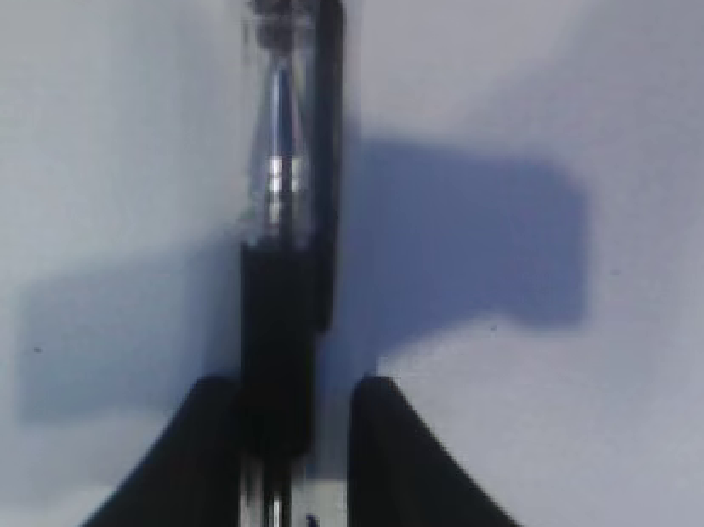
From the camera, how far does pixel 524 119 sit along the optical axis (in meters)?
0.118

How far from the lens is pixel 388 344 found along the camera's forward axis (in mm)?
123

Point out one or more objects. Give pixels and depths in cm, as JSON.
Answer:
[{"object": "pen", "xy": [283, 281], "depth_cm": 11.3}]

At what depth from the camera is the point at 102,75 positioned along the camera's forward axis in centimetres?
10.7

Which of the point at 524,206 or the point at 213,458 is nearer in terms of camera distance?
the point at 213,458

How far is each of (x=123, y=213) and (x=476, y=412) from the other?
0.196ft

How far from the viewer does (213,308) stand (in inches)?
4.65

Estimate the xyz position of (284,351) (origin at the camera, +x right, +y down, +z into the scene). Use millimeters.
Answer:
(-9, 12, 115)

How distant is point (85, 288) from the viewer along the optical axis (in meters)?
0.115

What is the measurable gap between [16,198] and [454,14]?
6.4 centimetres

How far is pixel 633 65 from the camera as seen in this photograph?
11.8 cm

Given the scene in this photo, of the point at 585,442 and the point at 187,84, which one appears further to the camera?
the point at 585,442

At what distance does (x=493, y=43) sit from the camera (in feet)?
0.375

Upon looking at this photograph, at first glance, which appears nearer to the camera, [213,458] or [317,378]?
[213,458]

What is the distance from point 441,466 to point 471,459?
0.038 metres

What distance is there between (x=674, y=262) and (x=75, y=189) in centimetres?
8.6

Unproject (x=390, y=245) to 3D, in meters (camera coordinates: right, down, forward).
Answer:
(0.005, -0.003, 0.119)

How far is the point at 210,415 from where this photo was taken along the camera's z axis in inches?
4.09
